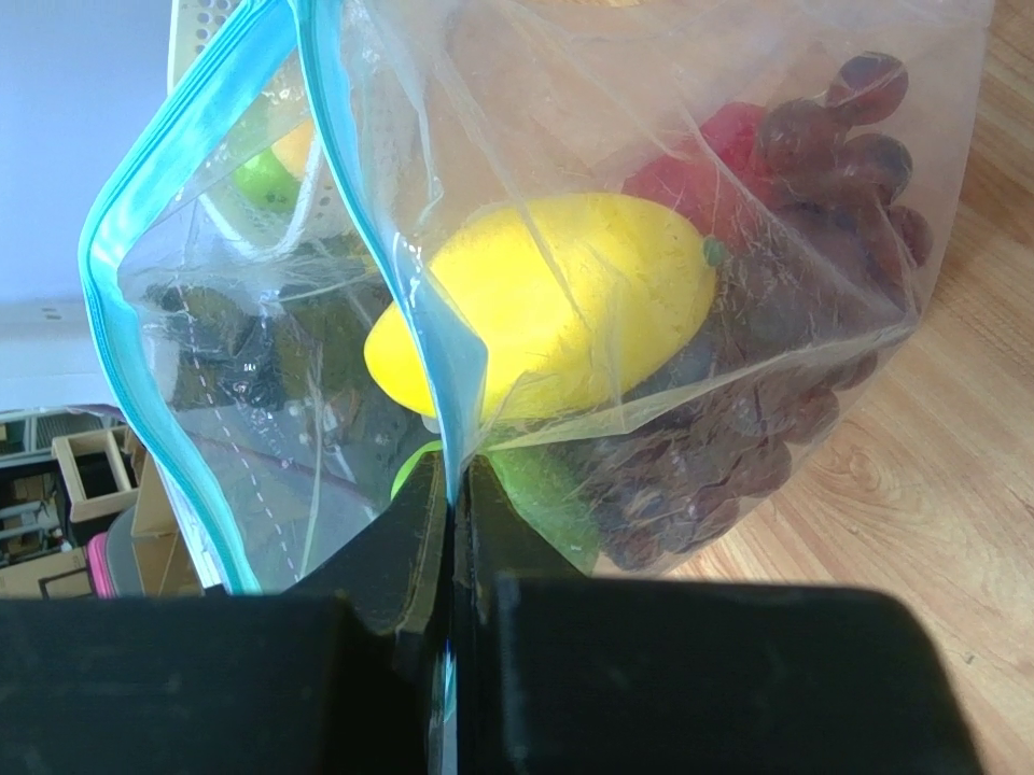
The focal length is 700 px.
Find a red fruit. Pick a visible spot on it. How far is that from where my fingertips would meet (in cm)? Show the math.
Where the fingertips would meet: at (448, 465), depth ≈ 14.9 cm
Red fruit: at (869, 87), depth ≈ 24.5 cm
Forward = object depth - fingertip depth = 24.5 - 14.9 = 9.6 cm
Right of the fingertips ≈ 15.0 cm
Down from the fingertips ≈ -12.3 cm
Total distance = √(forward² + right² + down²) = √(9.6² + 15.0² + (-12.3)²) = 21.6 cm
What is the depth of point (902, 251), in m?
0.247
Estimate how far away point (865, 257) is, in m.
0.249
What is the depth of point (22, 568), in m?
3.447
